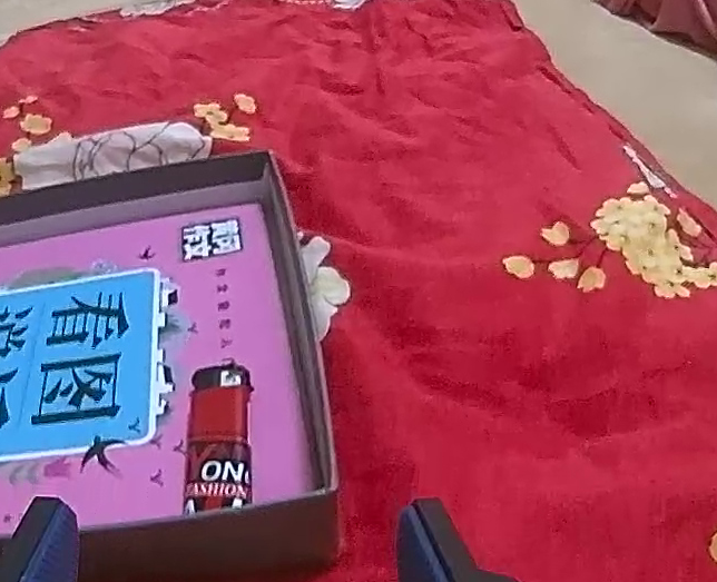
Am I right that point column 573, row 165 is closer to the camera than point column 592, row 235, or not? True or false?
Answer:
False
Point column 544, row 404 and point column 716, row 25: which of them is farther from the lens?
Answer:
point column 716, row 25
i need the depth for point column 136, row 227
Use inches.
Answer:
14.2
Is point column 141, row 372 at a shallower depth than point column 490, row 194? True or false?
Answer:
True
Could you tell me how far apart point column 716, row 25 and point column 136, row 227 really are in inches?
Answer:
23.7
